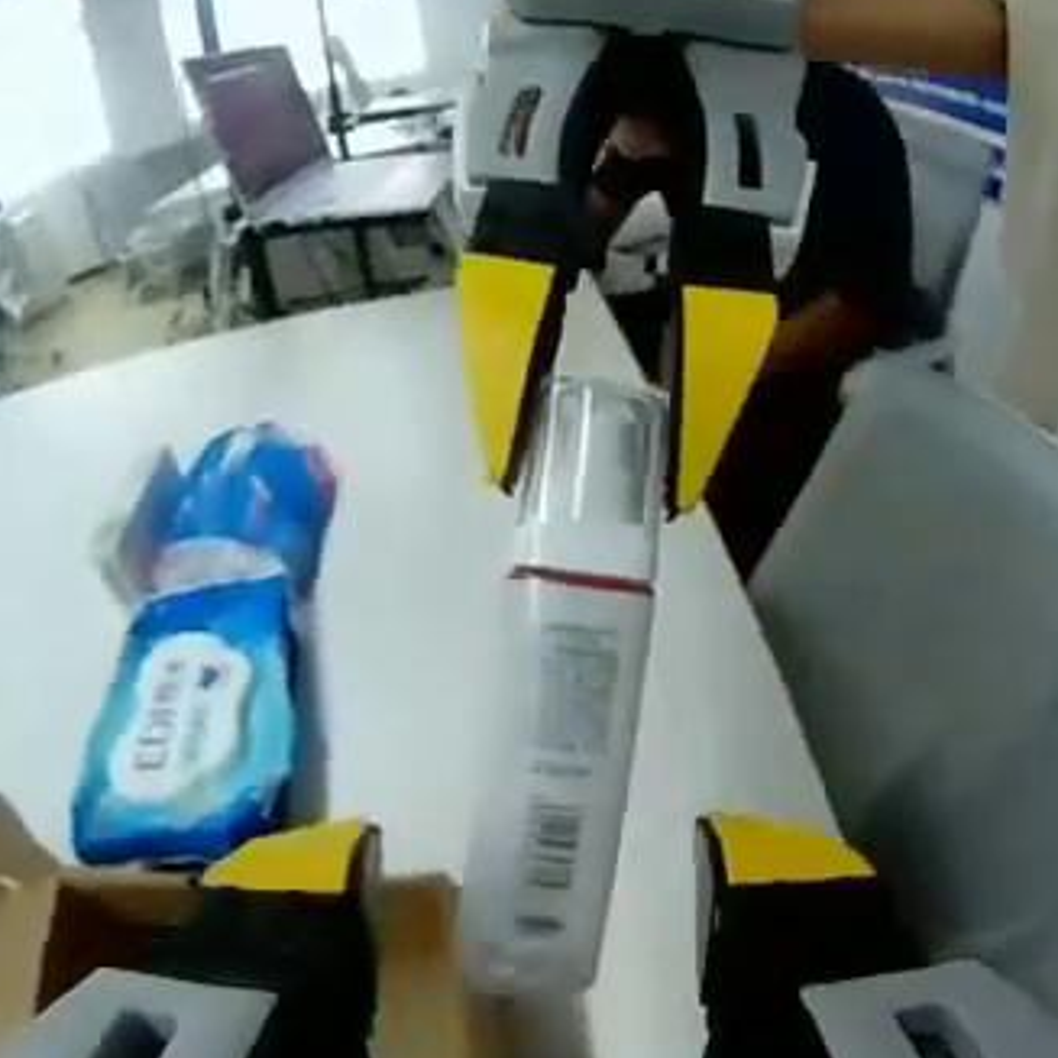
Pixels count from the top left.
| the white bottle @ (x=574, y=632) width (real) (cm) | 2.5 |
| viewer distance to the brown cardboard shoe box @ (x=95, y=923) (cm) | 18.4 |
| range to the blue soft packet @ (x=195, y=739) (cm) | 28.8 |
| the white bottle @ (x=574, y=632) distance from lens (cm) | 11.7 |
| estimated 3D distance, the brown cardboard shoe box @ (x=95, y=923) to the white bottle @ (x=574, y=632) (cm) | 22.9 |
